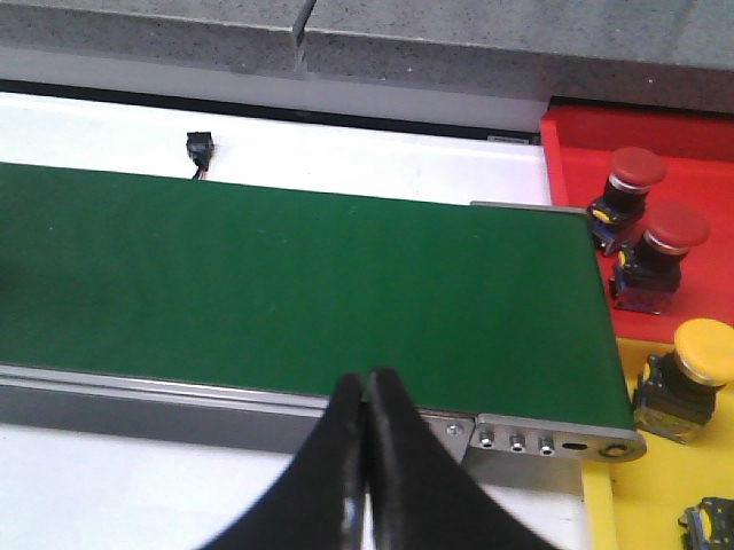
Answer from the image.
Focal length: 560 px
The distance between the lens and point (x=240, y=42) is 48cm.
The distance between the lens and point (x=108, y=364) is 28cm.
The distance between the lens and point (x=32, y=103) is 56cm.
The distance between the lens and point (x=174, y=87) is 54cm.
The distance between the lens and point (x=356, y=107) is 54cm.
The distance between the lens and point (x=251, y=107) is 56cm.
